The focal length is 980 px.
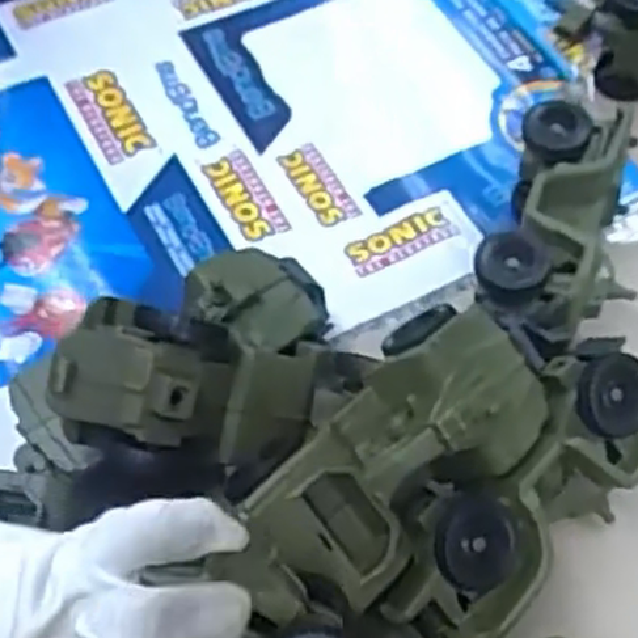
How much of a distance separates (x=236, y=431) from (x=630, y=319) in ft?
0.859

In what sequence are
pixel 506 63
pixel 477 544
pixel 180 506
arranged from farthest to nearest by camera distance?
pixel 506 63 → pixel 477 544 → pixel 180 506

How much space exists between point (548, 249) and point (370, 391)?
5.99 inches

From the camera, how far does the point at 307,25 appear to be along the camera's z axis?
82.3 cm

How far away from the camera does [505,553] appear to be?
455 mm

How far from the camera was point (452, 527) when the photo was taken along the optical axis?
463 millimetres

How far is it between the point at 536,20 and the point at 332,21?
0.163m

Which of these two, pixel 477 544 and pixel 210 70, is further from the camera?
pixel 210 70

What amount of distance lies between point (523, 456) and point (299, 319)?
16.2 centimetres

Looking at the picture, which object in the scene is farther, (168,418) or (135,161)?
(135,161)

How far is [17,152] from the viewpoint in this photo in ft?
2.471

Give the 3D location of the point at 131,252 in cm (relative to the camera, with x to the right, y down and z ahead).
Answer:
(-12.6, -4.3, 69.0)

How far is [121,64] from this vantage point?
0.799m

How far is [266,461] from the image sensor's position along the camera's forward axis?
474 mm

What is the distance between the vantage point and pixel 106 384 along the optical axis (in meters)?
0.476

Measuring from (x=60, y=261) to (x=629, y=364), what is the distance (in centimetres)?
39.2

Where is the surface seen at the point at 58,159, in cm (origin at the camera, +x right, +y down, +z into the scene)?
(-18.5, -11.2, 74.3)

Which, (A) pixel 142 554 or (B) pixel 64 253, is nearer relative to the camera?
(A) pixel 142 554

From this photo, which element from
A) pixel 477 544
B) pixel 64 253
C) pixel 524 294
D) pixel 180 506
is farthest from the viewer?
pixel 64 253

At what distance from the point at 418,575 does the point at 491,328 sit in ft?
0.423

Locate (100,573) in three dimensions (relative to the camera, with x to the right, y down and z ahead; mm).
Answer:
(-79, 92, 355)

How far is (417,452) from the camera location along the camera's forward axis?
0.472 m

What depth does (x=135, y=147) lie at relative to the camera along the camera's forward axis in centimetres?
74.9
